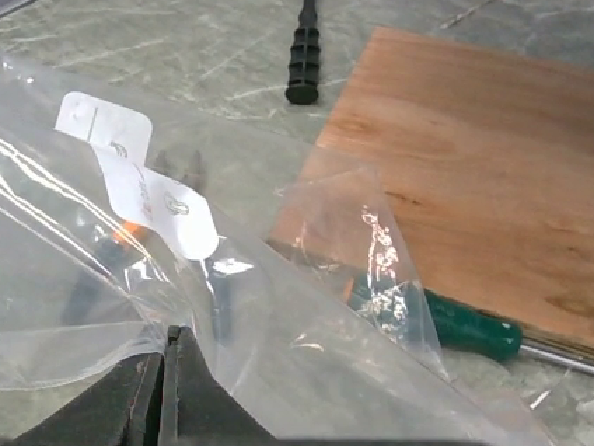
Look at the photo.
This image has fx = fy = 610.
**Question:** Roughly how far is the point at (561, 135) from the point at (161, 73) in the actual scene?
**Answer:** 280 mm

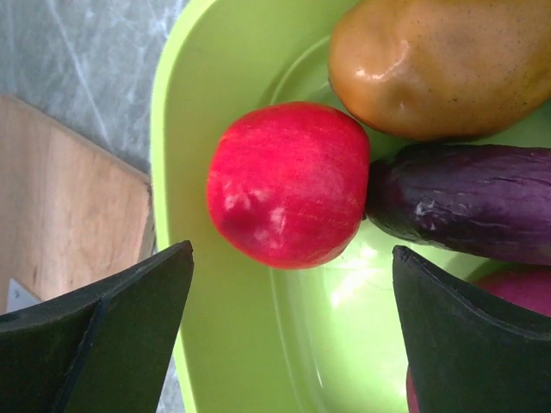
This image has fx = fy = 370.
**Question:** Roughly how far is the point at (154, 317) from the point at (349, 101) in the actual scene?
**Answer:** 105 mm

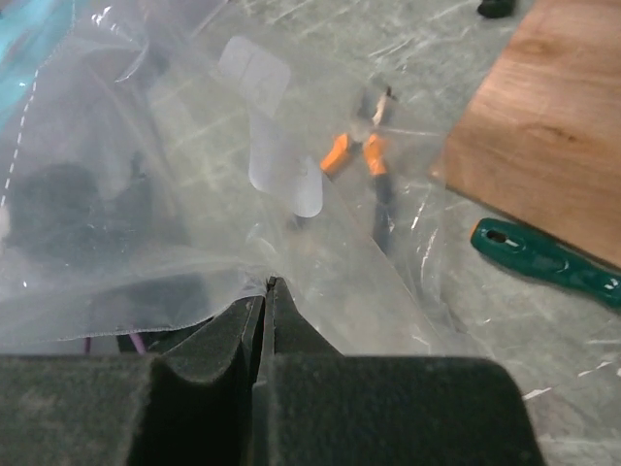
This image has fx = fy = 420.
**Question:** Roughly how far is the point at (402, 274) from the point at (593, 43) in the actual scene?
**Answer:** 192 mm

